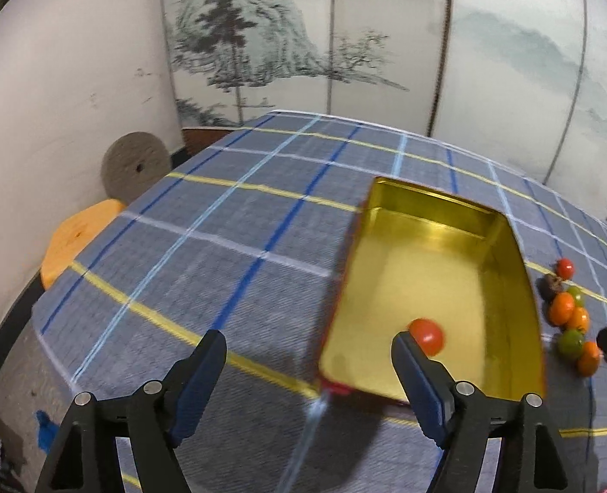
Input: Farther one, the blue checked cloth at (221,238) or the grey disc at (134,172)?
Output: The grey disc.
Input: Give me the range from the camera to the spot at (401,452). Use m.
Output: 0.134m.
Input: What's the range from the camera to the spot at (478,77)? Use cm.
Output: 57.7cm.
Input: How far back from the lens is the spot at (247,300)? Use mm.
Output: 229mm.
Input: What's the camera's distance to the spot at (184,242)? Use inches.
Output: 11.1in.
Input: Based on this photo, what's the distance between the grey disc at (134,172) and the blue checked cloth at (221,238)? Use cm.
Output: 137.1cm.
